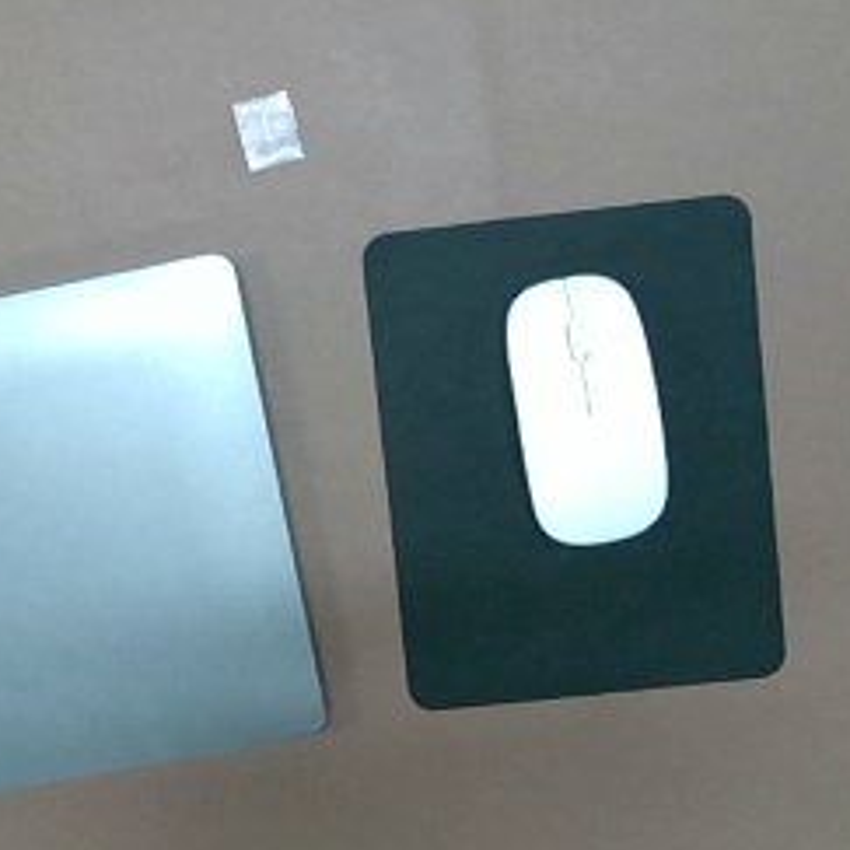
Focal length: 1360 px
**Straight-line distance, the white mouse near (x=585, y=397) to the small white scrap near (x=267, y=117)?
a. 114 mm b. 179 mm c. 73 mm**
b

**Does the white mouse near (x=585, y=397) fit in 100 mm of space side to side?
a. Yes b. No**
a

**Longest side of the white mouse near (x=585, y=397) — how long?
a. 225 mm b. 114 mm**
b

